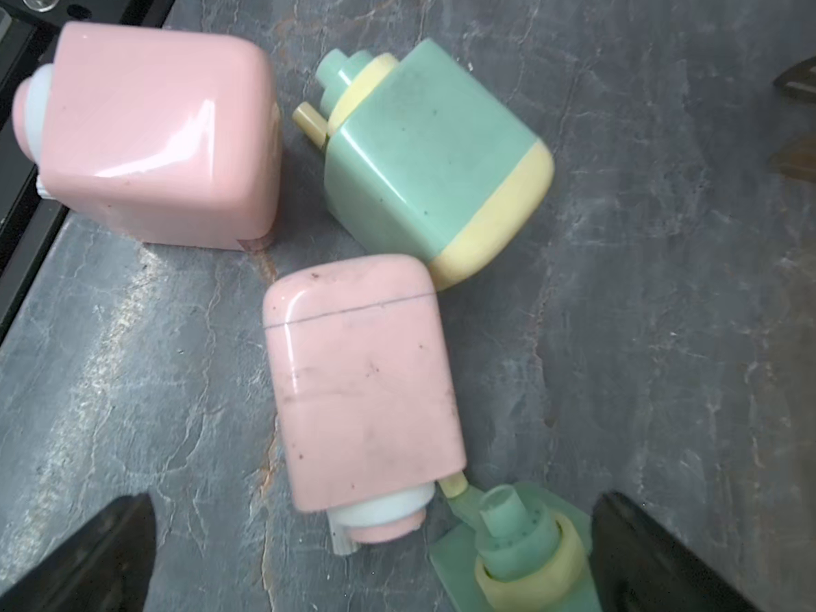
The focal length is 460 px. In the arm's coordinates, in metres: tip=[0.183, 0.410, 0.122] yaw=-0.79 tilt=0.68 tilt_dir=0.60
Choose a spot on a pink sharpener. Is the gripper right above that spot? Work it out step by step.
Pink sharpener: pixel (360, 387)
Going straight down, the gripper lands at: (356, 477)
Offset right in the picture ≈ 0.001 m
Offset up in the picture ≈ 0.023 m
Picture right, in the arm's axes = (cos(yaw), sin(yaw)) = (cos(-0.79), sin(-0.79)) = (0.704, -0.710)
Picture up, in the arm's axes = (-sin(yaw), cos(yaw)) = (0.710, 0.704)
Move = offset right × picture right + offset up × picture up = 0.001 × (0.704, -0.710) + 0.023 × (0.710, 0.704) = (0.017, 0.015) m
Target = tip + move = (0.183, 0.410) + (0.017, 0.015) = (0.200, 0.425) m
Length of the move = √(0.017² + 0.015²) = 0.023 m
Lined up (within 0.02 m)? 0.023 ≥ 0.02, so no
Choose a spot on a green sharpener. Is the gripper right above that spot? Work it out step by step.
Green sharpener: pixel (516, 559)
Going straight down, the gripper lands at: (356, 477)
Offset right in the picture ≈ 0.051 m
Offset up in the picture ≈ -0.025 m
Picture right, in the arm's axes = (cos(yaw), sin(yaw)) = (cos(-0.79), sin(-0.79)) = (0.704, -0.710)
Picture up, in the arm's axes = (-sin(yaw), cos(yaw)) = (0.710, 0.704)
Move = offset right × picture right + offset up × picture up = 0.051 × (0.704, -0.710) + (-0.025) × (0.710, 0.704) = (0.018, -0.054) m
Target = tip + move = (0.183, 0.410) + (0.018, -0.054) = (0.201, 0.356) m
Length of the move = √(0.018² + (-0.054)²) = 0.057 m
Lined up (within 0.02 m)? 0.057 ≥ 0.02, so no
